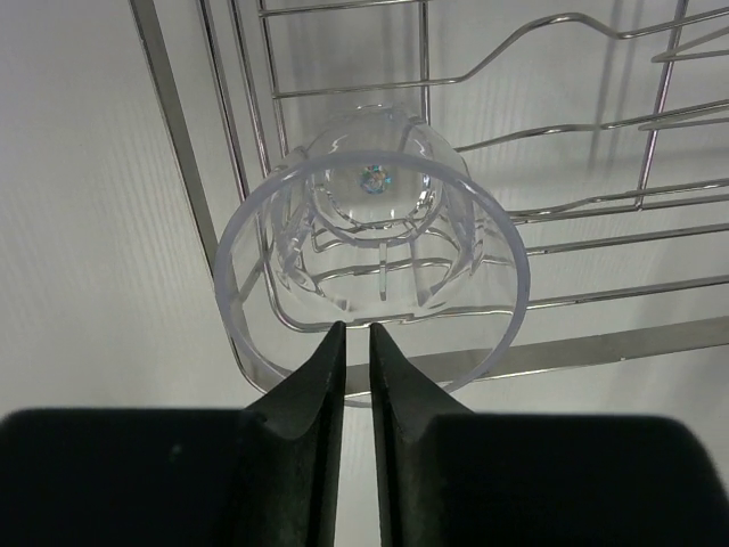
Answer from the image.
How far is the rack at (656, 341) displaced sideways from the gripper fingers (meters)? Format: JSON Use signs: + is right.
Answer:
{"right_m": 0.207}
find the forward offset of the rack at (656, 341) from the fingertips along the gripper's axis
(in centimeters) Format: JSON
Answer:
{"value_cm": 7.9}
